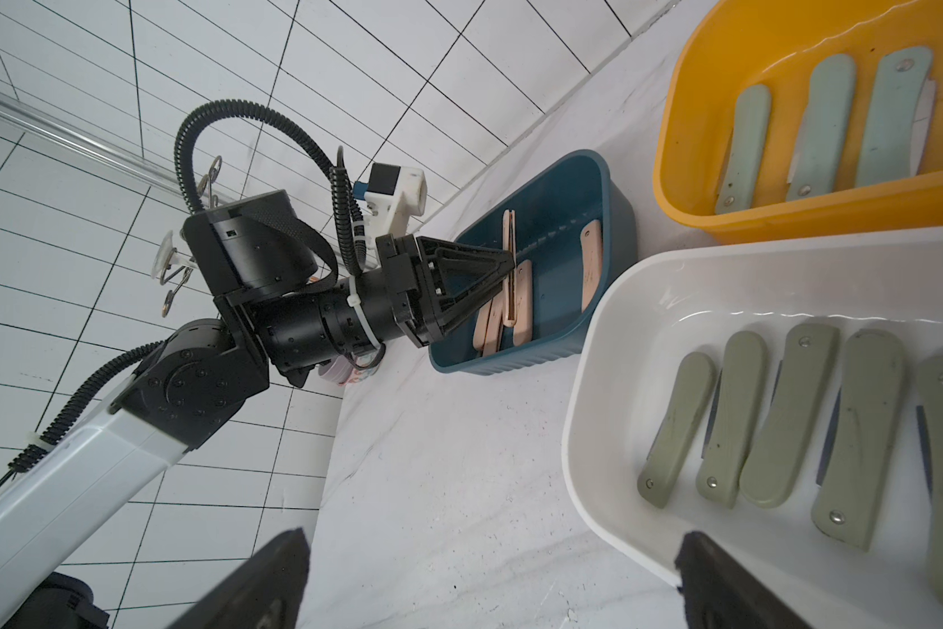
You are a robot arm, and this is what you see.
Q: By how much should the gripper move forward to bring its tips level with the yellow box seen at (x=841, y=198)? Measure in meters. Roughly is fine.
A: 0.12m
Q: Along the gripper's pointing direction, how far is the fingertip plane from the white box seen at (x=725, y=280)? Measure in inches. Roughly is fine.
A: 6in
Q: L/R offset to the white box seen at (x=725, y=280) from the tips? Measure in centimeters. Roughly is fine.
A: right: 14cm
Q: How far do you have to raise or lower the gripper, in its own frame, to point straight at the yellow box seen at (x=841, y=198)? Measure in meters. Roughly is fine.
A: up: 0.06m
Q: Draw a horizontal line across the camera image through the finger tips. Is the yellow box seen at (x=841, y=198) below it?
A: no
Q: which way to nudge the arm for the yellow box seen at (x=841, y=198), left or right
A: right
